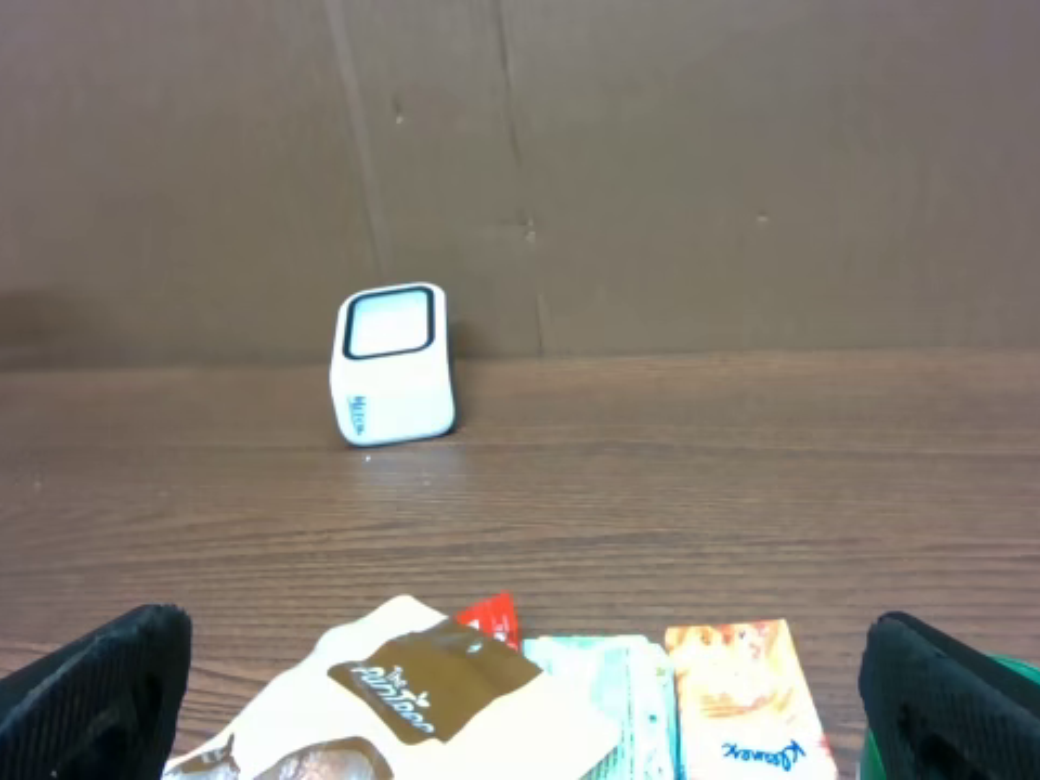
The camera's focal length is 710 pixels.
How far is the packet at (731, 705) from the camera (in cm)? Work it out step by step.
Actual size ≈ 4.9 cm
Endpoints: (682, 712), (808, 695)
Apparent size = √((808 − 682)² + (712 − 695)²) = 127 px
Depth = focal length × actual size / apparent size = 710 × 4.9 / 127 = 27.4 cm
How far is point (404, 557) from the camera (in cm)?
40.9
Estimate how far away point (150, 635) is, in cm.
8.7
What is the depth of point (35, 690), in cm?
6.8
